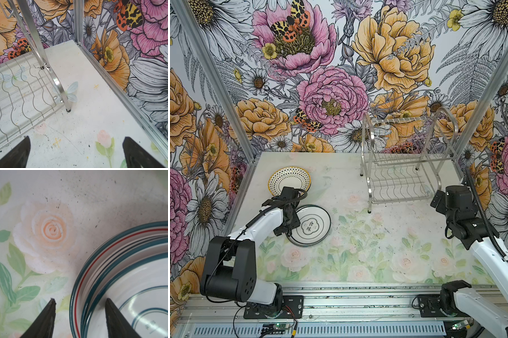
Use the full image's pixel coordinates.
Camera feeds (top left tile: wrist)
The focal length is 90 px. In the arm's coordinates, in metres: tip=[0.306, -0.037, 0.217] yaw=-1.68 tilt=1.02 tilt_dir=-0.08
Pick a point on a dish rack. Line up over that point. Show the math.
Dish rack: pixel (34, 38)
Going straight down, the gripper lands at: (78, 148)
Offset right in the picture ≈ -0.074 m
Offset up in the picture ≈ 0.156 m
Picture right, in the arm's axes = (cos(yaw), sin(yaw)) = (cos(-1.68), sin(-1.68)) = (-0.109, -0.994)
Picture up, in the arm's axes = (-sin(yaw), cos(yaw)) = (0.994, -0.109)
Move = offset right × picture right + offset up × picture up = -0.074 × (-0.109, -0.994) + 0.156 × (0.994, -0.109) = (0.163, 0.057) m
New position = tip + move = (0.306, -0.037) + (0.163, 0.057) = (0.469, 0.020) m
Length of the move = √(0.163² + 0.057²) = 0.173 m
Lined up already (within 0.02 m)? 0.173 ≥ 0.02, so no
